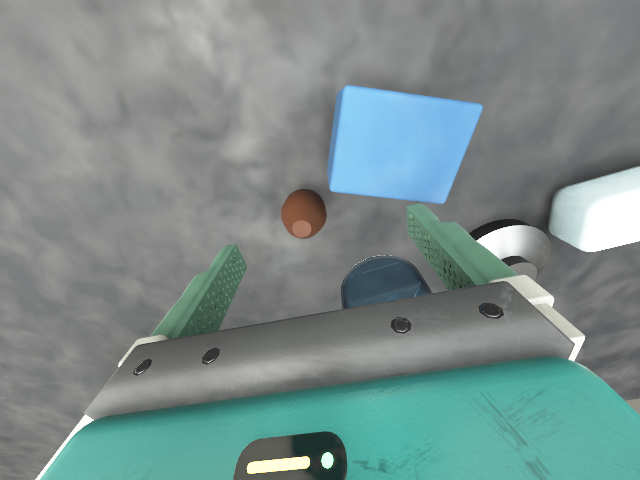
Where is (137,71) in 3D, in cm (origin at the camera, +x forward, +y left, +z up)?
(16.4, 12.9, 11.9)

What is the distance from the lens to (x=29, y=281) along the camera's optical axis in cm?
25.7

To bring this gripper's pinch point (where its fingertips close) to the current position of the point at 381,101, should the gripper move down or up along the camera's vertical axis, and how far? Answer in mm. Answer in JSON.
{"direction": "up", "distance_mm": 75}

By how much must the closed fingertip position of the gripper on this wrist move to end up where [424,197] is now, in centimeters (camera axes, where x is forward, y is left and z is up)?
(0.1, -6.9, 2.7)

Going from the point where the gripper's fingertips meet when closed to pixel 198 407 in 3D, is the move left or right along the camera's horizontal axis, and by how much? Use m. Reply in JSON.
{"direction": "left", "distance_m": 0.027}

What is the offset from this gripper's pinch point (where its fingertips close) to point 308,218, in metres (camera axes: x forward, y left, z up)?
(0.017, 0.009, 0.015)

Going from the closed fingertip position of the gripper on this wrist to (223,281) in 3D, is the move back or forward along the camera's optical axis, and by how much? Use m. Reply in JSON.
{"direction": "back", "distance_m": 0.023}

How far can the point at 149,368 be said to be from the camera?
64 millimetres

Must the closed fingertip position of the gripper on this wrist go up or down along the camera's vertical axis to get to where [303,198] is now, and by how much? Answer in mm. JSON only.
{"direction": "up", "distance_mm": 31}

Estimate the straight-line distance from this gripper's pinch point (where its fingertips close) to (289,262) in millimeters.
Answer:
102

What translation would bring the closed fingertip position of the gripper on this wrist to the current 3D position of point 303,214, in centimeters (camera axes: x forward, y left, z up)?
(1.7, 1.3, 1.8)

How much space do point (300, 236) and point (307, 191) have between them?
4.0 cm

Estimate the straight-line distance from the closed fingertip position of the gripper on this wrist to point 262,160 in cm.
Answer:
9.2

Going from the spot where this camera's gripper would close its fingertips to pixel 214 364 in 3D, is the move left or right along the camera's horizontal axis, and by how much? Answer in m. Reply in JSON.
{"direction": "left", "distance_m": 0.028}

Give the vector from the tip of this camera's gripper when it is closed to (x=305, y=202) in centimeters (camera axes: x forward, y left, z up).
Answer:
(2.3, 1.2, 2.7)

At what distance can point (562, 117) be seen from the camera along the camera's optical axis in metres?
0.180

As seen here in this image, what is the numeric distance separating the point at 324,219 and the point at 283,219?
33mm

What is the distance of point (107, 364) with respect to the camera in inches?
13.07

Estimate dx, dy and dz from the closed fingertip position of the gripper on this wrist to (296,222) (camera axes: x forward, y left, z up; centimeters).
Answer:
(1.5, 1.8, 1.2)

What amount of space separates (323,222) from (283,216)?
0.105 feet
